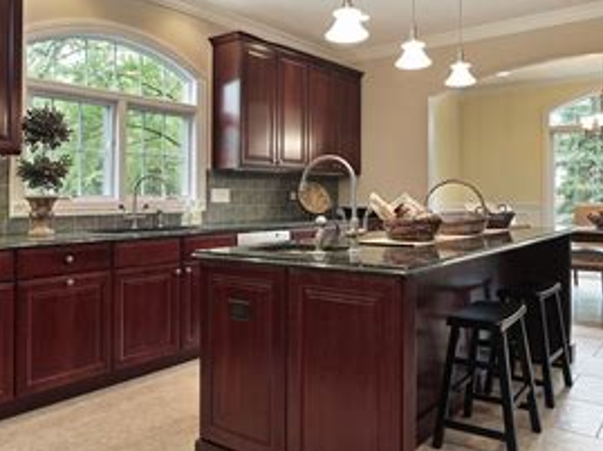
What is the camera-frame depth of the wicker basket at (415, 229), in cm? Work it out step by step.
Edges: (384, 229), (440, 224)
Physical size across the line of sight ≈ 27.4 cm
Size in pixels = √((440 - 384)² + (229 - 224)²) = 56 px
Focal length ≈ 540 px
Distance = focal length · physical size / size in pixels = 540 · 27.4 / 56 = 264.2 cm
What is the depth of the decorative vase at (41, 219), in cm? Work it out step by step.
Edges: (41, 195), (41, 238)
Physical size across the line of sight ≈ 25.7 cm
Size in pixels = 238 - 195 = 43 px
Distance = focal length · physical size / size in pixels = 540 · 25.7 / 43 = 322.7 cm
